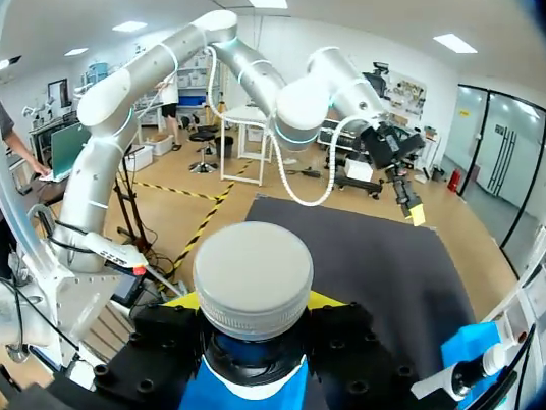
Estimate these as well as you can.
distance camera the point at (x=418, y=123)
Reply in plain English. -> It's roughly 3.53 m from the lens.
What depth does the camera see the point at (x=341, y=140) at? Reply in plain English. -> Somewhere near 3.37 m.
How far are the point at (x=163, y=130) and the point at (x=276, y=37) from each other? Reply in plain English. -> Approximately 2.70 m.
